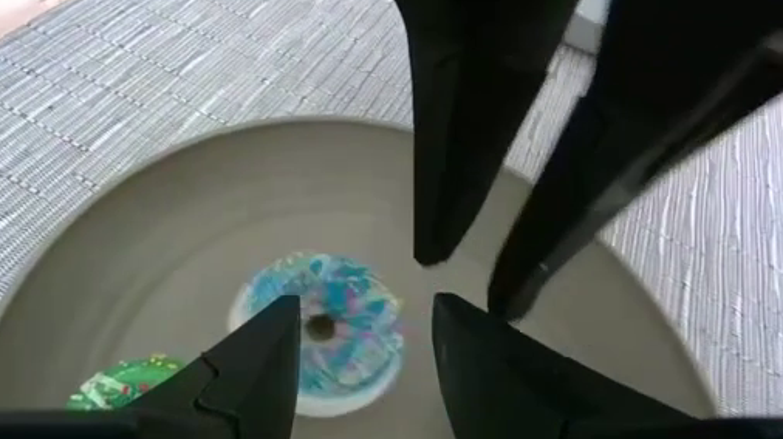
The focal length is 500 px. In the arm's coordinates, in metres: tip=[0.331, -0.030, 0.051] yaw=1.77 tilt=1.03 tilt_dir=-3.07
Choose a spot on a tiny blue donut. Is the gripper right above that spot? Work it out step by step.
Tiny blue donut: at (350, 326)
Going straight down, the gripper lands at: (333, 382)
Error right in the image ~ 0.005 m
Error up in the image ~ 0.016 m
Image right, in the arm's axes = (cos(yaw), sin(yaw)) = (cos(1.77), sin(1.77)) = (-0.198, 0.980)
Image up, in the arm's axes = (-sin(yaw), cos(yaw)) = (-0.980, -0.198)
Move = error right * image right + error up * image up = 0.005 * (-0.198, 0.980) + 0.016 * (-0.980, -0.198) = (-0.017, 0.002) m
New position = tip + move = (0.331, -0.030) + (-0.017, 0.002) = (0.314, -0.028) m
Length of the move = sqrt((-0.017)**2 + 0.002**2) = 0.017 m
Lined up (within 0.02 m)? 0.017 < 0.02, so yes
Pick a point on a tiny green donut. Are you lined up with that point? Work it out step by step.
Tiny green donut: at (110, 390)
Going straight down, the gripper lands at: (333, 382)
Error right in the image ~ -0.057 m
Error up in the image ~ -0.008 m
Image right, in the arm's axes = (cos(yaw), sin(yaw)) = (cos(1.77), sin(1.77)) = (-0.198, 0.980)
Image up, in the arm's axes = (-sin(yaw), cos(yaw)) = (-0.980, -0.198)
Move = error right * image right + error up * image up = -0.057 * (-0.198, 0.980) + (-0.008) * (-0.980, -0.198) = (0.019, -0.054) m
New position = tip + move = (0.331, -0.030) + (0.019, -0.054) = (0.350, -0.084) m
Length of the move = sqrt(0.019**2 + (-0.054)**2) = 0.057 m
Lined up (within 0.02 m)? 0.057 >= 0.02, so no
